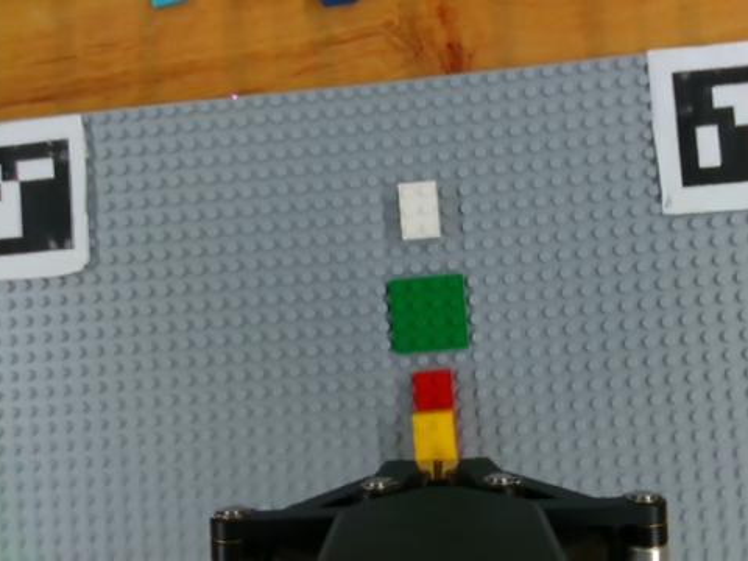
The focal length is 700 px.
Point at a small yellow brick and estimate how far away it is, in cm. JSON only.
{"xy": [435, 444], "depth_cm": 28.2}
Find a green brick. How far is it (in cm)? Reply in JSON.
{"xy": [429, 320], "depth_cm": 29.7}
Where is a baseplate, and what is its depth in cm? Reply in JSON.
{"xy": [183, 376], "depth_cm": 30.4}
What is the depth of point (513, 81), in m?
0.305
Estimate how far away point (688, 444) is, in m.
0.291
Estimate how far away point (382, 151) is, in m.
0.307
